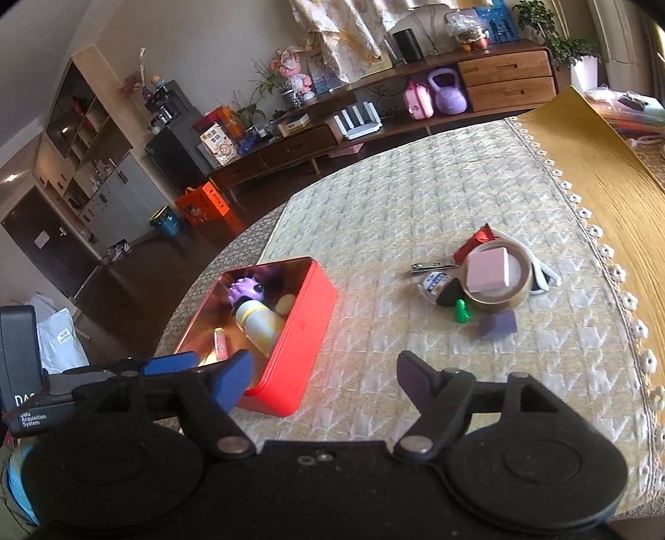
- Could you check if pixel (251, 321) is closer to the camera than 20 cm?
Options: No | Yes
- No
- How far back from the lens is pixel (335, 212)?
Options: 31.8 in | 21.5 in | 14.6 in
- 21.5 in
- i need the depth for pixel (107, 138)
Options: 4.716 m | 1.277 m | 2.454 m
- 2.454 m
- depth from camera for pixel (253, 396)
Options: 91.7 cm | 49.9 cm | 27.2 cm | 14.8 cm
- 27.2 cm
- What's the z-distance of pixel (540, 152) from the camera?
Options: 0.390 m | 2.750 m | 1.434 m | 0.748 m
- 0.390 m
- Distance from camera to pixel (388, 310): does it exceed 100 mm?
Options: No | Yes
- Yes
